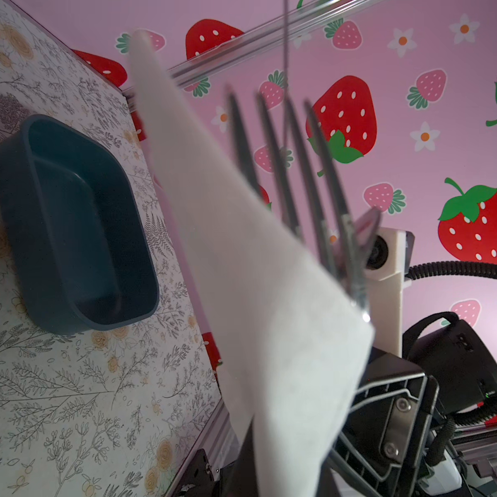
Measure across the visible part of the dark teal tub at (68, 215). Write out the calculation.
Real span ~ 16.5 cm
Edges: (7, 238), (136, 206)
Span in pixels = sqrt((136 - 7)**2 + (238 - 206)**2) = 133 px
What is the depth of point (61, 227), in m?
0.370
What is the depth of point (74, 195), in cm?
40.7
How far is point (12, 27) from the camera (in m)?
0.395
